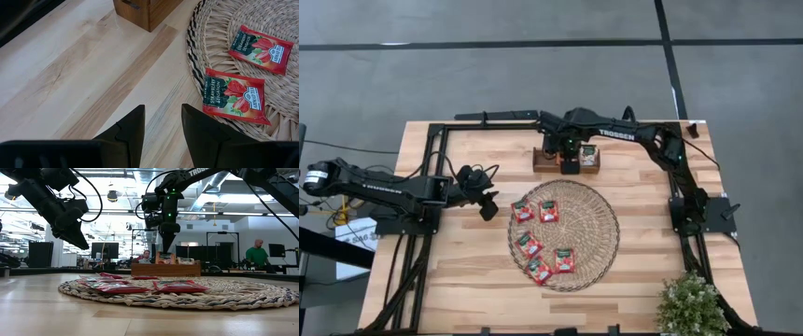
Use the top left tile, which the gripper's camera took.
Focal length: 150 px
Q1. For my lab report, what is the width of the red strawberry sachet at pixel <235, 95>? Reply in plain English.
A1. The estimated width of the red strawberry sachet at pixel <235, 95> is 7.0 cm.

